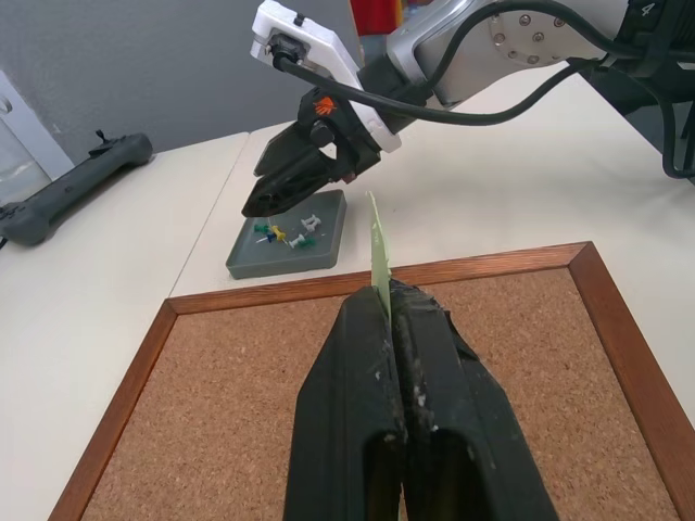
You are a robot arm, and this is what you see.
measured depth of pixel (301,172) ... 29 cm
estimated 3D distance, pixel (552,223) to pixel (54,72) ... 81 cm
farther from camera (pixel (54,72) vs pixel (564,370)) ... pixel (54,72)
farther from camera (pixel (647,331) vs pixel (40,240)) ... pixel (40,240)
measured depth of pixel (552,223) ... 29 cm
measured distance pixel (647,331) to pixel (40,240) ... 60 cm
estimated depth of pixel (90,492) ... 22 cm
